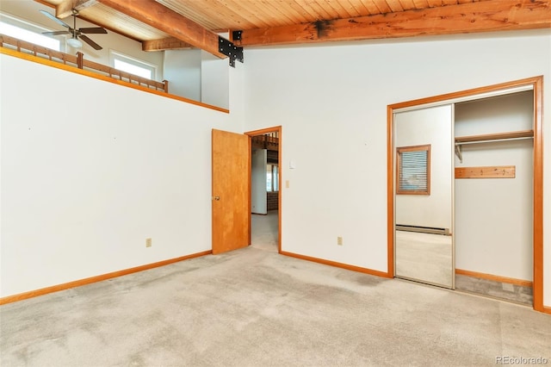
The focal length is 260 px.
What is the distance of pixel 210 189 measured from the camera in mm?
4305

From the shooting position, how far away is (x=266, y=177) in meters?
9.63

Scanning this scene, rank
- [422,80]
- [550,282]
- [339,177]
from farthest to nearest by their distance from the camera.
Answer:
[339,177]
[422,80]
[550,282]

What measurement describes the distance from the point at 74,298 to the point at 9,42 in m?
4.62

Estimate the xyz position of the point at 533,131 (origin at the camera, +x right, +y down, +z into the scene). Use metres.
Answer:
(2.49, -0.50, 2.54)

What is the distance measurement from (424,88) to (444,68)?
0.83 feet

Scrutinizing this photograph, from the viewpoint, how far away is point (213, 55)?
4.71m

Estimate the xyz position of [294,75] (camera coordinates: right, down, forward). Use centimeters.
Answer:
(29, -169, 411)

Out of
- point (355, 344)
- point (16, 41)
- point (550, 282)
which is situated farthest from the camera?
point (16, 41)

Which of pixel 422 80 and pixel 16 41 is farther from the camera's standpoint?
pixel 16 41

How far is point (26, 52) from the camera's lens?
4703mm

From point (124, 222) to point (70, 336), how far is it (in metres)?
1.55

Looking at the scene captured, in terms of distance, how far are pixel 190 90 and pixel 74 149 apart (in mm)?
3564

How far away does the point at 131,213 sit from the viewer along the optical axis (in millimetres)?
3389

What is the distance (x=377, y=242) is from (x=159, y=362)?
258 cm

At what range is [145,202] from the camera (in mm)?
3523

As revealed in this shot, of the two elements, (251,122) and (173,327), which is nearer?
(173,327)

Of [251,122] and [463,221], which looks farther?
[251,122]

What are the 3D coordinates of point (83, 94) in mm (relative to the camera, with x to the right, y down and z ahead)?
(-2190, -1019, 3002)

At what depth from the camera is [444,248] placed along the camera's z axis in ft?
9.66

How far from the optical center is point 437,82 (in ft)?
9.41

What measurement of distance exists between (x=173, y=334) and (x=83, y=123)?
253 cm

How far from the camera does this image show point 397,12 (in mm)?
2914
